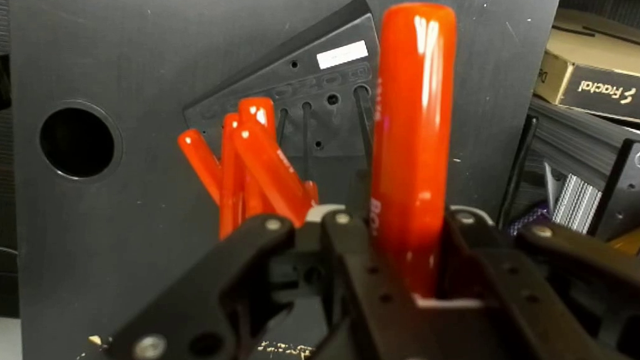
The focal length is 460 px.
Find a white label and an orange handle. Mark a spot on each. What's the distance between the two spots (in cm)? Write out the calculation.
White label: at (349, 52), depth ≈ 38.5 cm
Orange handle: at (419, 24), depth ≈ 12.0 cm
Offset across the image ≈ 4.9 cm
Depth offset = 38.5 - 12.0 = 26.5 cm
Total distance = √(offset across the image² + depth offset²) = √(4.9² + 26.5²) = 26.9 cm
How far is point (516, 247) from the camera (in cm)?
11.8
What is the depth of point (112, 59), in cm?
42.8
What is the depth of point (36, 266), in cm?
49.6
